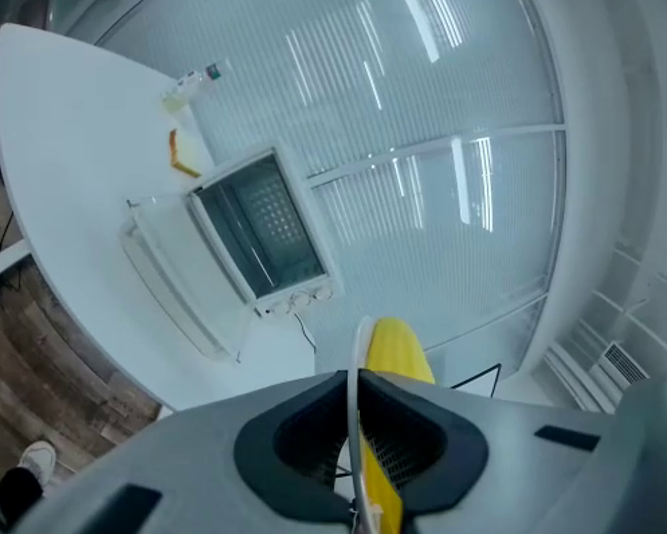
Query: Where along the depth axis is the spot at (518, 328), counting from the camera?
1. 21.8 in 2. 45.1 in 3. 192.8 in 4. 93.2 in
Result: 2
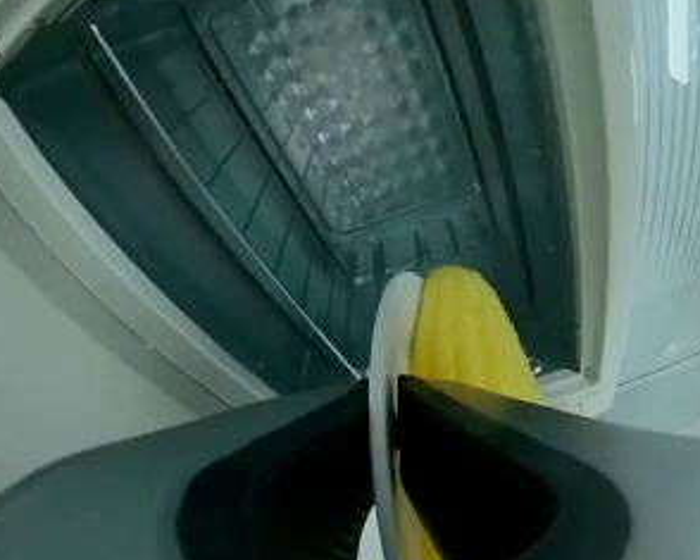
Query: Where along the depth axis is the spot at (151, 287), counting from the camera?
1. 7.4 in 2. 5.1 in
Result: 1
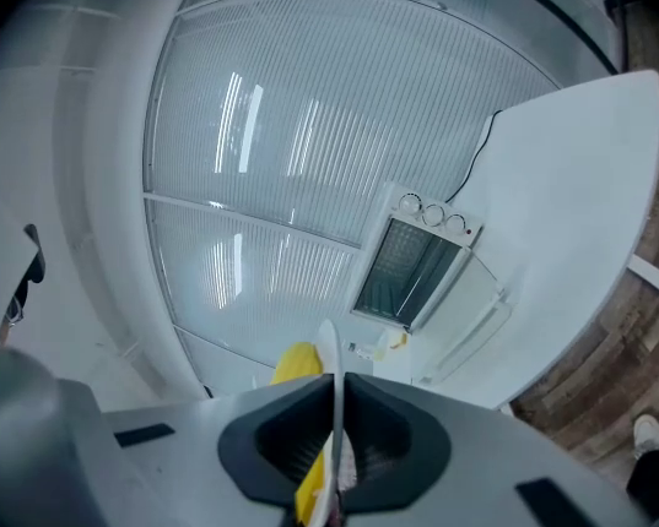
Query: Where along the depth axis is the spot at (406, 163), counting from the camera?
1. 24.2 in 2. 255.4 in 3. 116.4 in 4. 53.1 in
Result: 1
